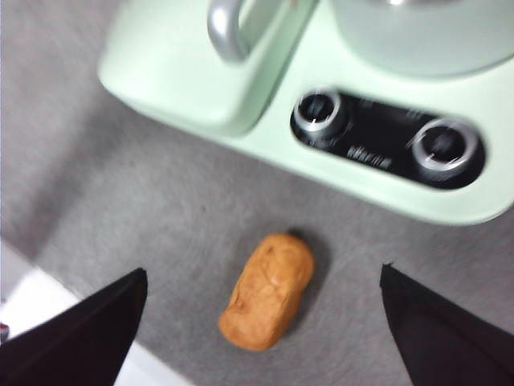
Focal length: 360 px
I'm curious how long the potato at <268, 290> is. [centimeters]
Roughly 9.1 centimeters.

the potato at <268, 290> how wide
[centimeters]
Best guess: 5.3 centimeters.

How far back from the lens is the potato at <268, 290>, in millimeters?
Close to 264 millimeters.

